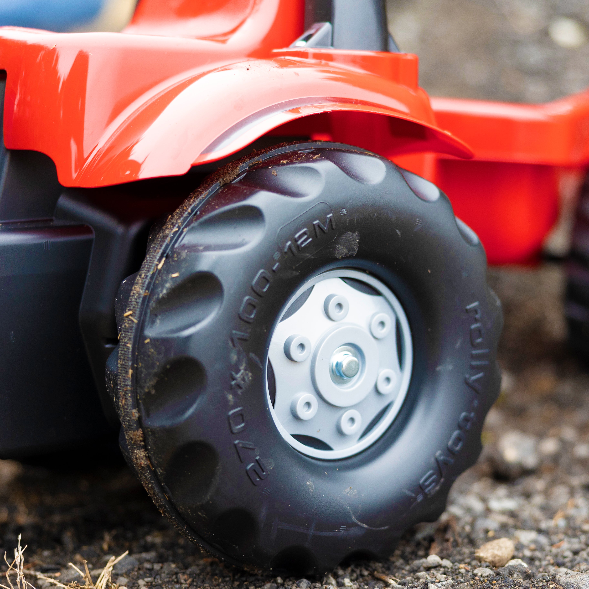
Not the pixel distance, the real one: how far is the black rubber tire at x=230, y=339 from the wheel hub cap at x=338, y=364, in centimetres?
8.6 cm
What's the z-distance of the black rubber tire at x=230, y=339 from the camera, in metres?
0.540 m
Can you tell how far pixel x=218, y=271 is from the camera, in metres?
0.535 m
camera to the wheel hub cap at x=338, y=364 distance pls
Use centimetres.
59.7 cm
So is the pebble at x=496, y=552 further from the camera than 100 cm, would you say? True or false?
False
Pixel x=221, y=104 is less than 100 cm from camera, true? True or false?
True
